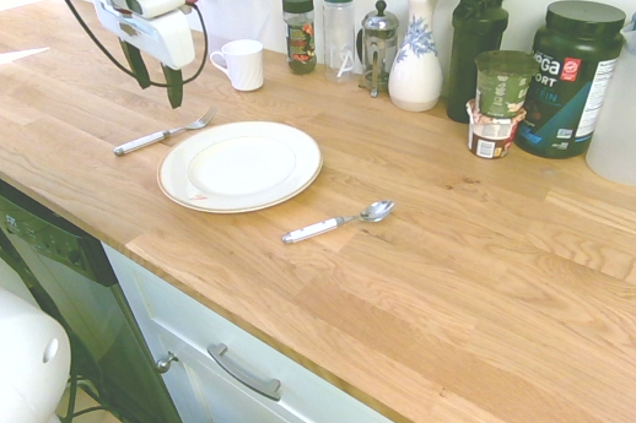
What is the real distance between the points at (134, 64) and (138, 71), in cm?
1.5
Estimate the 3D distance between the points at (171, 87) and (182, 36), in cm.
10.5
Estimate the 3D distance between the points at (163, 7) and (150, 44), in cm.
7.9
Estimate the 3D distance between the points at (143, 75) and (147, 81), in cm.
1.5
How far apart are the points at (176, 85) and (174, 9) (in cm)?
13.2
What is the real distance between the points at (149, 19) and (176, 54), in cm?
5.6
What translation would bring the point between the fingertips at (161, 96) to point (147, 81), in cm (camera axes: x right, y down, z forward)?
-2.8, -2.8, 1.2
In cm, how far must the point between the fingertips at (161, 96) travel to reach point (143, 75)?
4.6
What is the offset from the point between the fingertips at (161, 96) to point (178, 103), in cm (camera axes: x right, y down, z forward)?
3.8, 1.8, -2.6
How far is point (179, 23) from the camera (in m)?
0.664
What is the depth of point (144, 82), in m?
0.819
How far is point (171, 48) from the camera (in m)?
0.666
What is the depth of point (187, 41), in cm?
68.1
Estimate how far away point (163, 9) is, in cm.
64.1
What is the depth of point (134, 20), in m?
0.696
